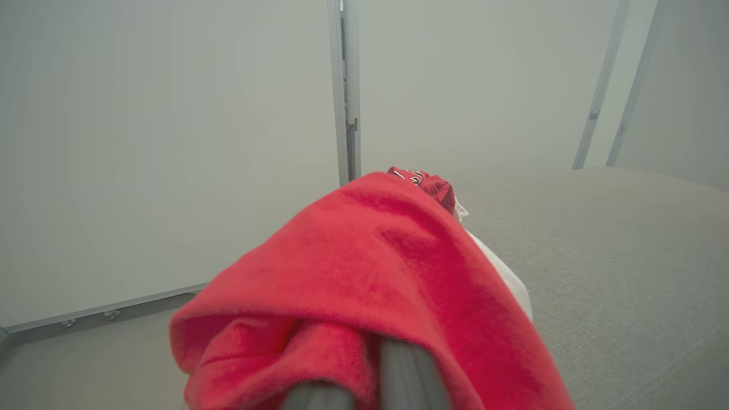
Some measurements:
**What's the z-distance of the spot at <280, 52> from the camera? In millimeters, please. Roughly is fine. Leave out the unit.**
633

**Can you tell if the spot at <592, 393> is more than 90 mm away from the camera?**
Yes

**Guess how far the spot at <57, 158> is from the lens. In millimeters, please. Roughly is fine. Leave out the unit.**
544

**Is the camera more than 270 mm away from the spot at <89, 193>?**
Yes

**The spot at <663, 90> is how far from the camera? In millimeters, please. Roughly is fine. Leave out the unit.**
853

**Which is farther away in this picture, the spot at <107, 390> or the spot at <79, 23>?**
spot at <107, 390>

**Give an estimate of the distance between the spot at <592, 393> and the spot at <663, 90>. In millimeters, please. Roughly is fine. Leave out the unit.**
1139

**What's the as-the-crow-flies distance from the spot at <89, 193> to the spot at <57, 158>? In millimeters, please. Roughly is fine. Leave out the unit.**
90

